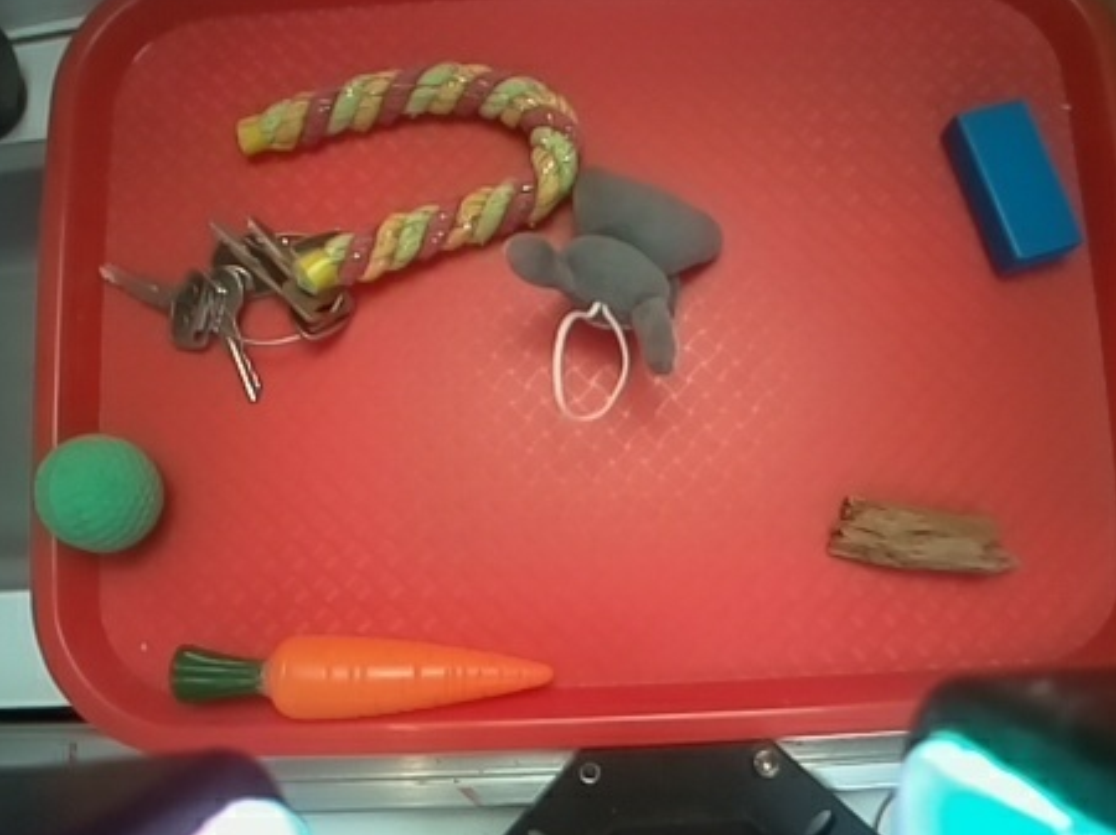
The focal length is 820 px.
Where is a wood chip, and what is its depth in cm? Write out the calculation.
Position in the image: (881, 536)
Edges: (836, 527), (1005, 552)
Size in pixels = sqrt((1005 - 836)^2 + (552 - 527)^2) = 171 px
Physical size: about 6.0 cm
Distance = focal length * physical size / size in pixels = 820 * 6.0 / 171 = 28.8 cm
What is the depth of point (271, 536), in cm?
29.2
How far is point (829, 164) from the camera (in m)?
0.30
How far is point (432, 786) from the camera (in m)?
0.29
